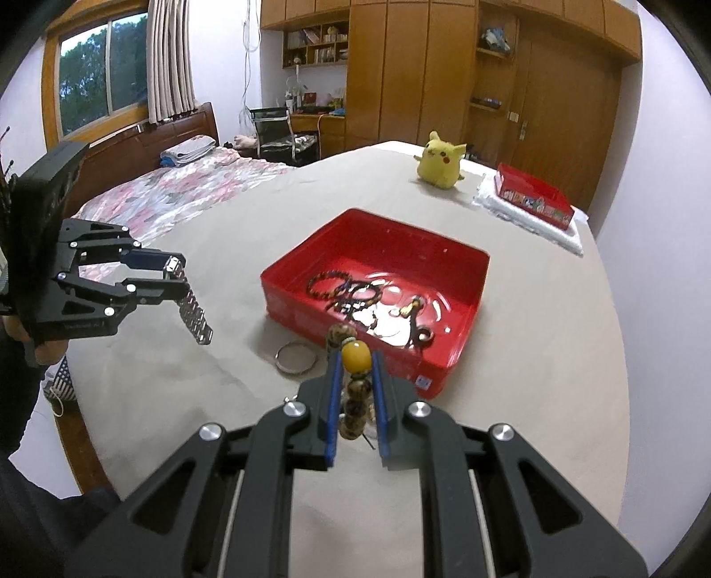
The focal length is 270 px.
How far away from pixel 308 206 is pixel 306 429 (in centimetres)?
59.0

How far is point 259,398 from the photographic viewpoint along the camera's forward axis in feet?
0.89

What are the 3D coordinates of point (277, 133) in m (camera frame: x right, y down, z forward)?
(-0.783, -1.577, 2.300)

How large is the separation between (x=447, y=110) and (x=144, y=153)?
261.5 centimetres

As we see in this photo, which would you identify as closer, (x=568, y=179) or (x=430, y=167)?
(x=430, y=167)

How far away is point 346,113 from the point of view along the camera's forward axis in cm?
216.6

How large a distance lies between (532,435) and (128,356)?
0.54m

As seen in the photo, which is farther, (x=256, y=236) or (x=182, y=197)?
(x=182, y=197)

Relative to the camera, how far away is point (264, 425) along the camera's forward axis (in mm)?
70

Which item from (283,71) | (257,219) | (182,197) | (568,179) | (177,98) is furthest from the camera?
(283,71)

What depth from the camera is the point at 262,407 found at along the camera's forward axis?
26.4cm

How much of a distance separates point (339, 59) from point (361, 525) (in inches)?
133.09

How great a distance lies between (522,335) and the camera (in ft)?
1.16

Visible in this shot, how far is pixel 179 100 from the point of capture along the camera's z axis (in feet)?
5.39

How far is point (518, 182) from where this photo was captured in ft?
2.54

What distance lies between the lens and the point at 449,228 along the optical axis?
567 mm

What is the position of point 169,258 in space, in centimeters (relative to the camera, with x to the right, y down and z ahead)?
(-15.6, -2.7, 18.6)

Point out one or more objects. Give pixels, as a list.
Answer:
- plain silver bangle [296, 356]
